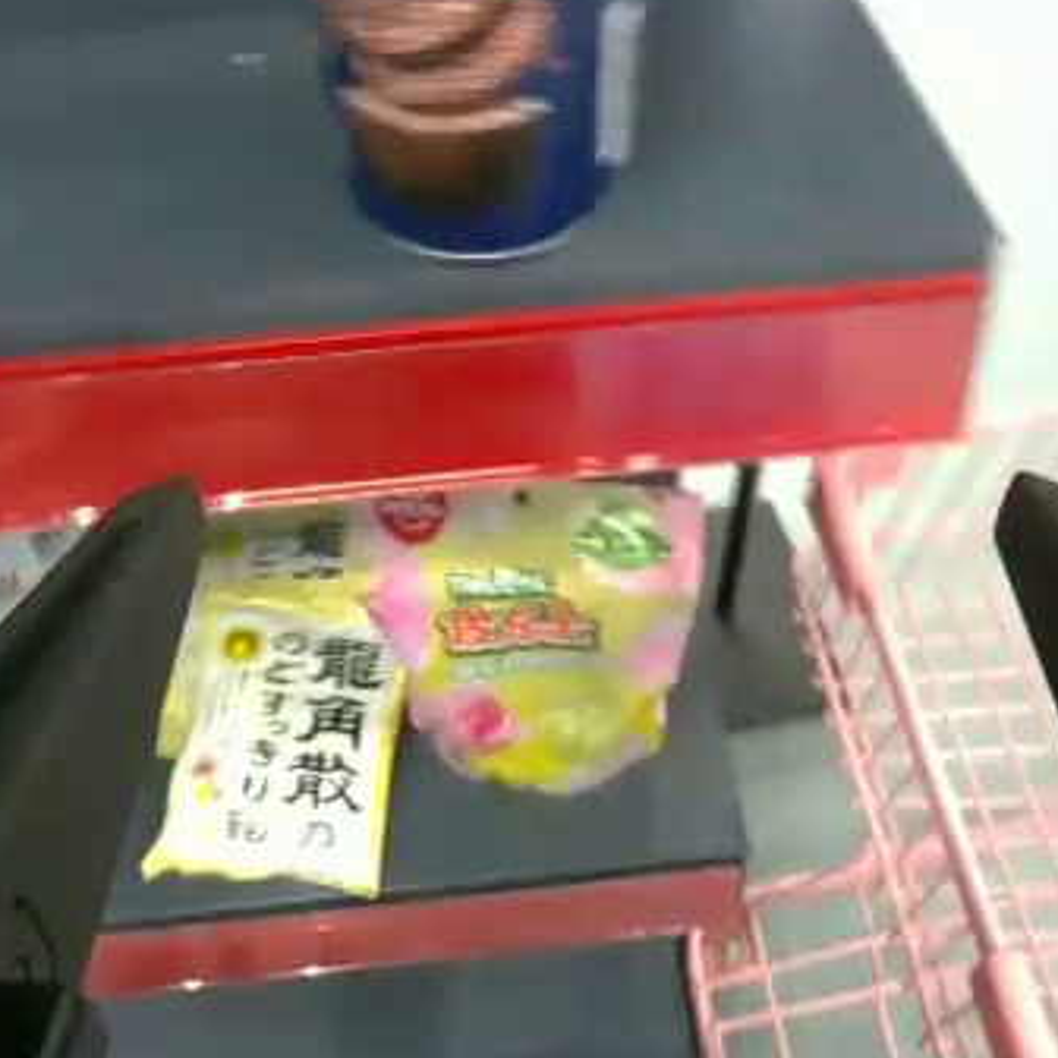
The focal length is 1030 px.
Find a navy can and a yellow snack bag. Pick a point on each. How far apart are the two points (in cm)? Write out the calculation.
Navy can: at (480, 70), depth ~ 20.1 cm
Yellow snack bag: at (530, 606), depth ~ 51.4 cm
Gap in the image plane ~ 12.5 cm
Depth gap = 51.4 - 20.1 = 31.3 cm
Distance = sqrt(gap in the image plane**2 + depth gap**2) = sqrt(12.5**2 + 31.3**2) = 33.7 cm
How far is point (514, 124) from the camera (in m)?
0.211
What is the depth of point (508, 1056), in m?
0.882
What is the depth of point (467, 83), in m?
0.203
